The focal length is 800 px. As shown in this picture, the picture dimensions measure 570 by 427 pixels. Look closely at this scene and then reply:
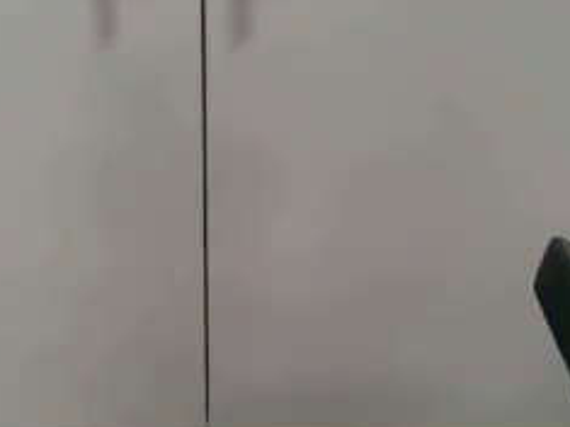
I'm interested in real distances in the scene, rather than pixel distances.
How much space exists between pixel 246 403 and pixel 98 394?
0.138 m

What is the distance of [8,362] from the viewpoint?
0.679 m

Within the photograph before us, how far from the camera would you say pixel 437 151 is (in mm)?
571

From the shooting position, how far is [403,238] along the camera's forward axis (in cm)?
61.7

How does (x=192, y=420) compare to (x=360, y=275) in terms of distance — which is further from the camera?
(x=192, y=420)

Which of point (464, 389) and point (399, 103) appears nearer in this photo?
point (399, 103)

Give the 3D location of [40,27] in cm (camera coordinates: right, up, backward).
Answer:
(-15.4, 11.5, -49.2)

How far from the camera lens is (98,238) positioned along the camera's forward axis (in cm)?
59.7

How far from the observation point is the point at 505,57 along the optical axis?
532 mm

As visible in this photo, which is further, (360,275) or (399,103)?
(360,275)

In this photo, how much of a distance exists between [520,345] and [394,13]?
331 millimetres

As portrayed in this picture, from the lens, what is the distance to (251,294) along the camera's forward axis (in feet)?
2.103

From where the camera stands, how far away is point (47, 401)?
0.714 meters

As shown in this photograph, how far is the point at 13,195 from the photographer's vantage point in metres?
0.568

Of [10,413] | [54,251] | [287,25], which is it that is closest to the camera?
[287,25]

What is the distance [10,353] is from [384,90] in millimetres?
389

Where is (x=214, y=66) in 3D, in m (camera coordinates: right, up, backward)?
(-0.048, 0.093, -0.517)

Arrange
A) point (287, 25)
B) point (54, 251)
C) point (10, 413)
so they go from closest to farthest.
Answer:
point (287, 25), point (54, 251), point (10, 413)

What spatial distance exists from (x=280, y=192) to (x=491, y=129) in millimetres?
148

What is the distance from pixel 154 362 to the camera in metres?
0.686

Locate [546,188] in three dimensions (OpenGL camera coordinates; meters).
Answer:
(0.183, 0.016, -0.598)

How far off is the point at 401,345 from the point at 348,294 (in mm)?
80

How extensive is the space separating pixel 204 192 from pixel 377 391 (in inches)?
10.69
